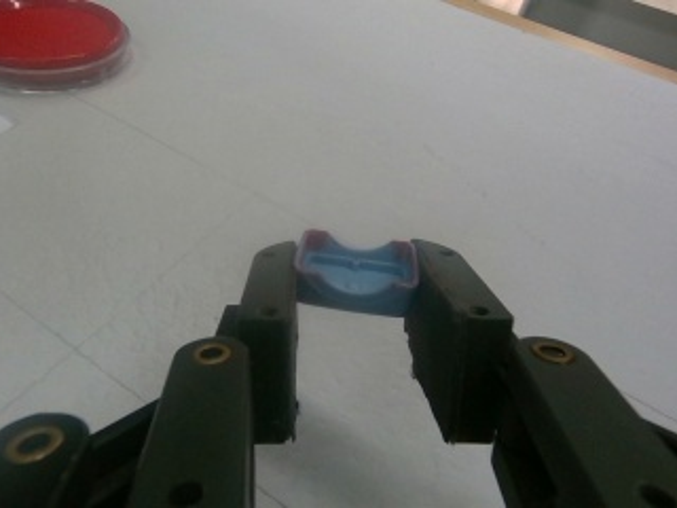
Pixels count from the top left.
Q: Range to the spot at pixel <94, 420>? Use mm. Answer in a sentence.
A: Measured from the camera, the spot at pixel <94, 420> is 121 mm away.
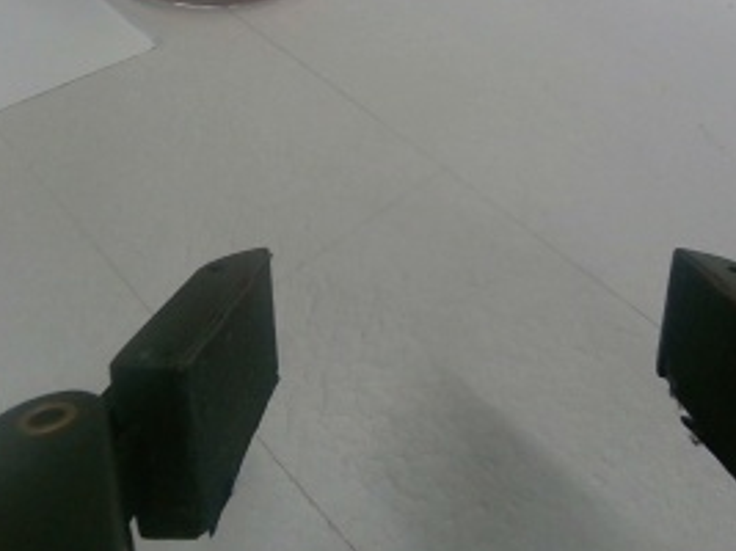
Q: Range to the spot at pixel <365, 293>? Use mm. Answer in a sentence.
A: Measured from the camera, the spot at pixel <365, 293> is 154 mm away.
